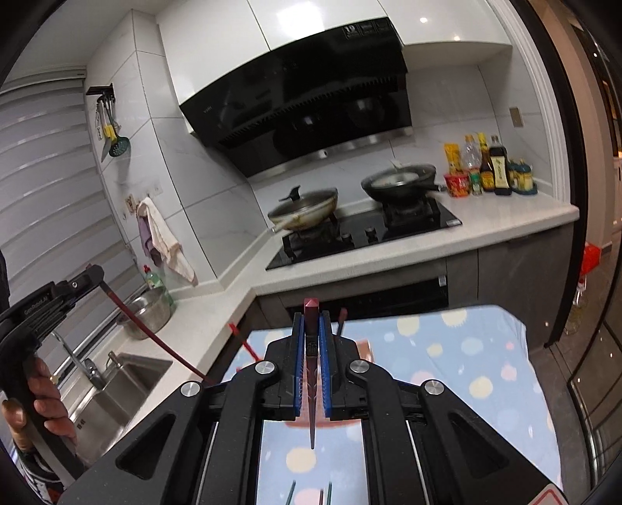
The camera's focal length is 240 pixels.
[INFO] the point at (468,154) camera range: 92.0 cm
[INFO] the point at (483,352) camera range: 35.8 cm
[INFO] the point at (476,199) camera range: 85.9 cm
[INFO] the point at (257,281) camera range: 89.2 cm
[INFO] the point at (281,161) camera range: 113.2 cm
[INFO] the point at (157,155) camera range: 70.2 cm
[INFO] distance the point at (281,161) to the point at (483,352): 114.0 cm
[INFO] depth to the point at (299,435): 35.0 cm
